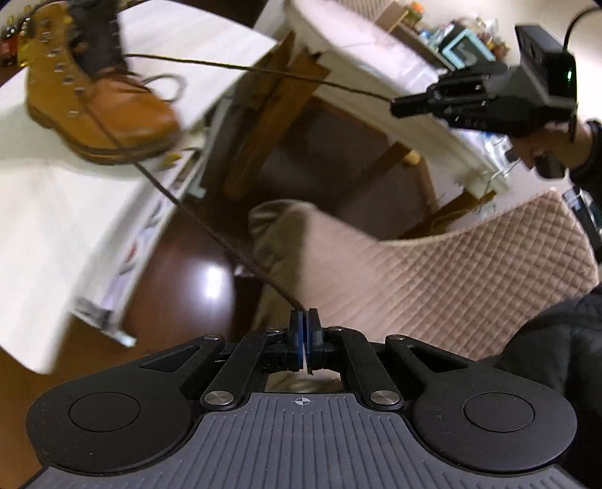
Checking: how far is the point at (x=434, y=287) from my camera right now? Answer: 694 mm
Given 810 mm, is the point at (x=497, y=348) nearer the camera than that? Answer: yes
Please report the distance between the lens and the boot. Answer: 209 mm
